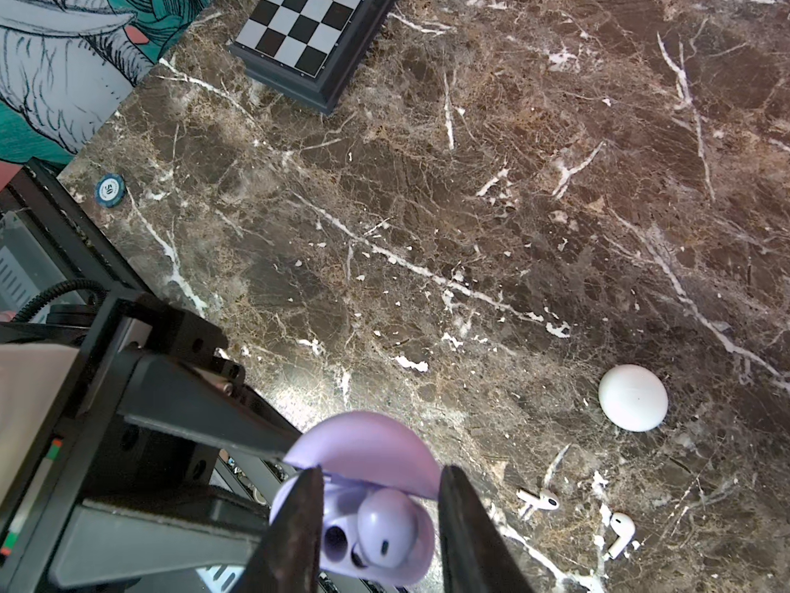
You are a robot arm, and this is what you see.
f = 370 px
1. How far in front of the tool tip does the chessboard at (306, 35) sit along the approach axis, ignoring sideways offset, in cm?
39.9 cm.
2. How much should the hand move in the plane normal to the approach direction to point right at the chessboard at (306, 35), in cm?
Left 8.0 cm / up 12.4 cm.
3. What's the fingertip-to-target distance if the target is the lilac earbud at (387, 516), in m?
0.007 m.
